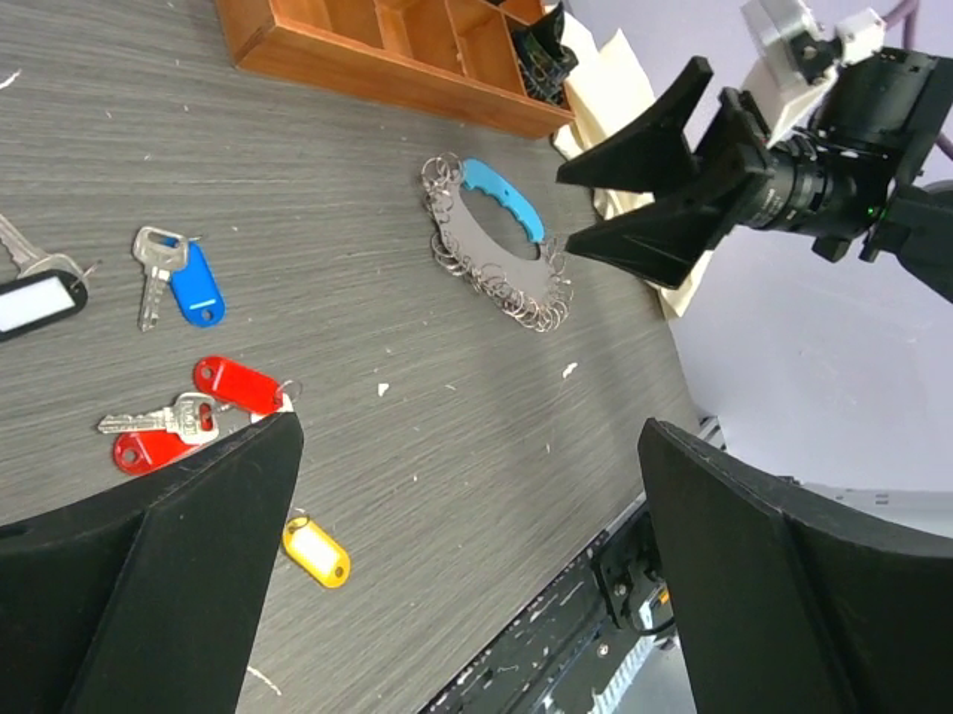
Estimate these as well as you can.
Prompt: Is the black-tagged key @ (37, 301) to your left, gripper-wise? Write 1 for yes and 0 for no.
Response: 1

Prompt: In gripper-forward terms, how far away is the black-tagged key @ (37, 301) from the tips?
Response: 9.2 centimeters

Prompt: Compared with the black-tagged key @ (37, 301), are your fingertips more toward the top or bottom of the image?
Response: bottom

